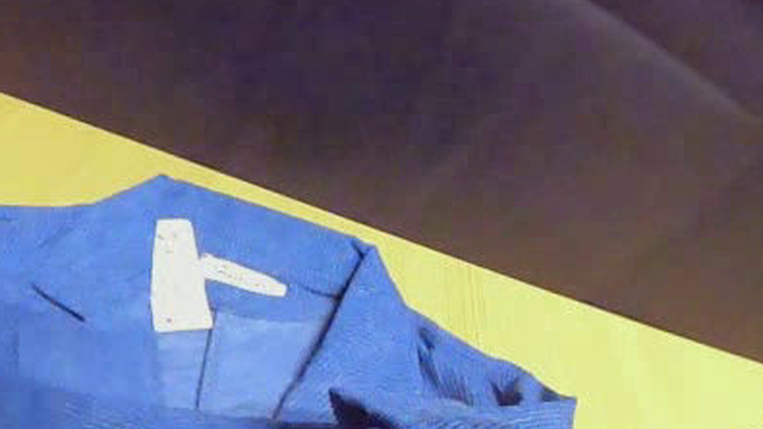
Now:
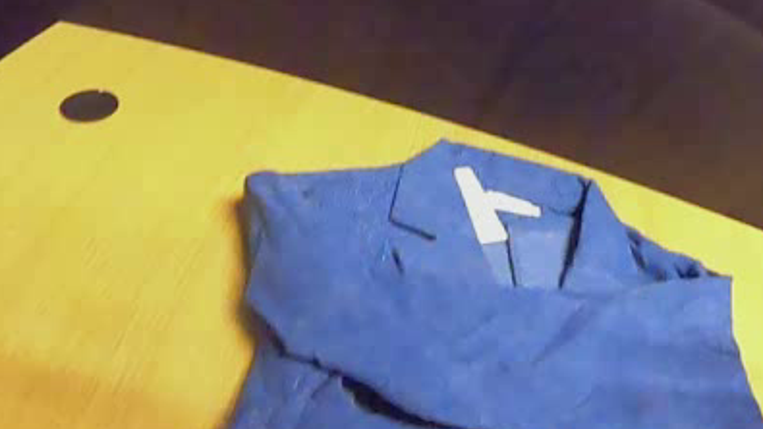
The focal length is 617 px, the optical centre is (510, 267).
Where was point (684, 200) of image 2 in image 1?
[516, 278]
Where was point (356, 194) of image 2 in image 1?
[0, 242]
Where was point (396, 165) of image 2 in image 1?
[79, 206]
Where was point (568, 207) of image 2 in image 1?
[330, 285]
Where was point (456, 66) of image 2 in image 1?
[187, 75]
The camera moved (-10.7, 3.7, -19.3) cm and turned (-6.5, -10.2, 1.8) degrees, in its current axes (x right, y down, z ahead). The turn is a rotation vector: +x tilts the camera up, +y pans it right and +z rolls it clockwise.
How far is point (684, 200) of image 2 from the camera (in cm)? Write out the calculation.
In image 1: (516, 278)
Lens distortion: too large to triangulate
Estimated depth ~ 68.6 cm
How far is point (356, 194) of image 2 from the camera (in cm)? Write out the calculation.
In image 1: (0, 242)
Lens distortion: too large to triangulate
Estimated depth ~ 49.7 cm
